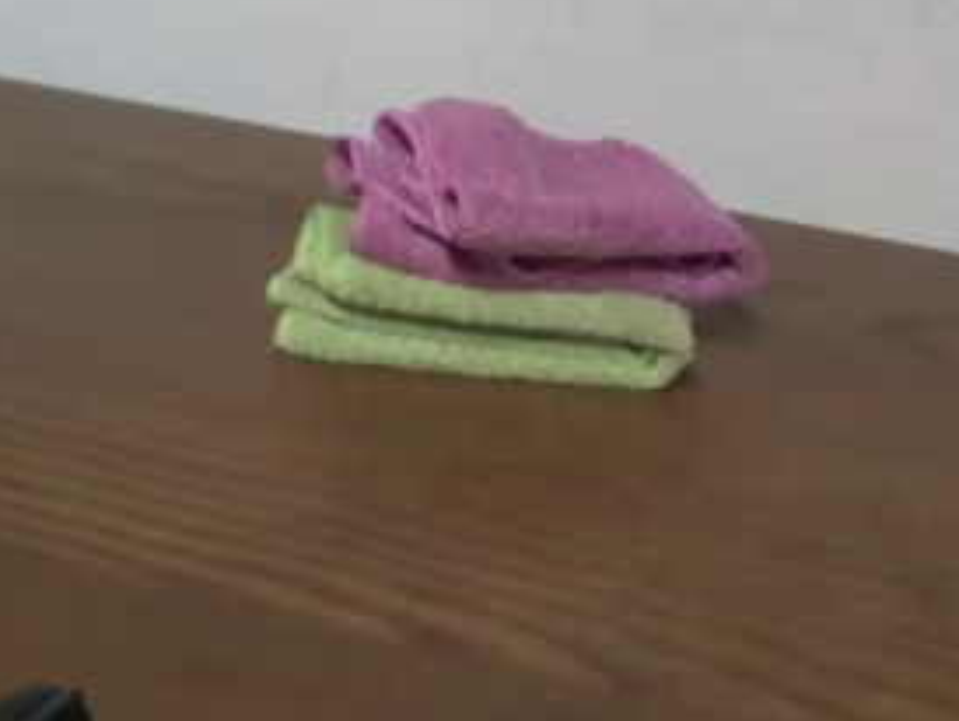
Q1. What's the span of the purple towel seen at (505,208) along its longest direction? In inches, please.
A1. 6.5 inches

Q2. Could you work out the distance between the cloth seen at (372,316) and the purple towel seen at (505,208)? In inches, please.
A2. 2.7 inches

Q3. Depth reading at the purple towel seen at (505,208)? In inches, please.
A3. 16.6 inches

